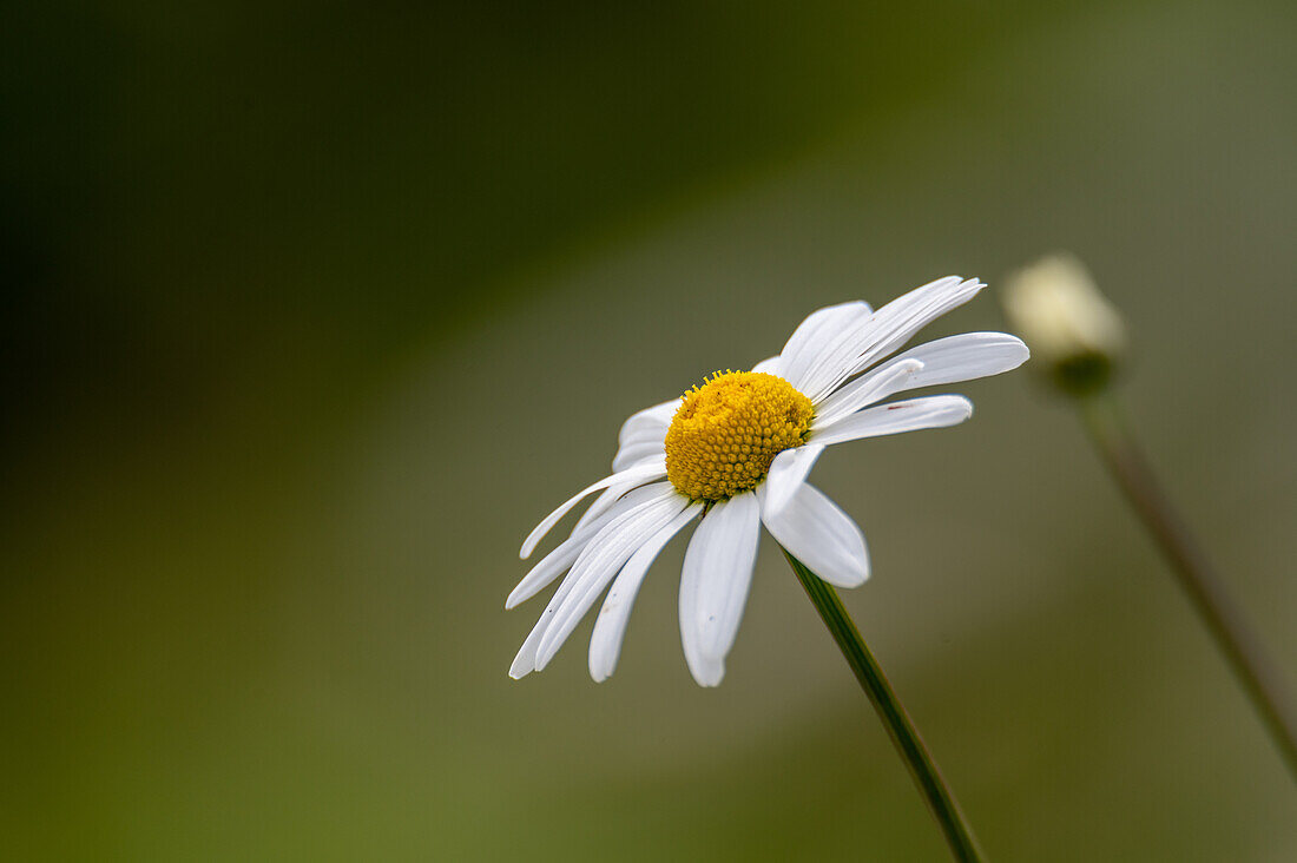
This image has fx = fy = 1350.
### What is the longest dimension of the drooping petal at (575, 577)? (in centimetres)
approximately 2.0 cm

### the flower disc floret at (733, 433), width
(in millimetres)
approximately 12 mm

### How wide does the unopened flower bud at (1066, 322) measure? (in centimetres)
approximately 0.9 cm

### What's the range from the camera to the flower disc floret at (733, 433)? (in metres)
approximately 0.106 m

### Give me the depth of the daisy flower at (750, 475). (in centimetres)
approximately 10.5 cm

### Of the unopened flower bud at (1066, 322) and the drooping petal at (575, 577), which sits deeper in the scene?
the unopened flower bud

